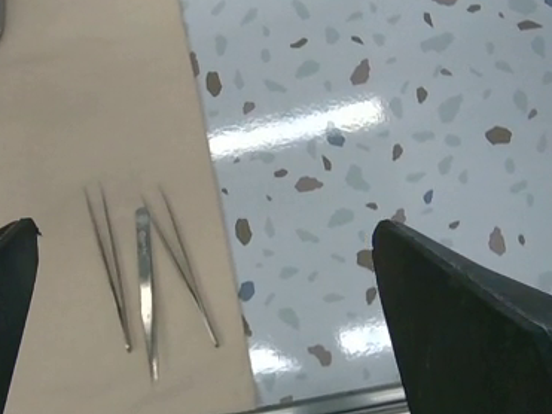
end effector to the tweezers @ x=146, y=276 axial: 14.2 centimeters
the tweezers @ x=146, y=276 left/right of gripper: Left
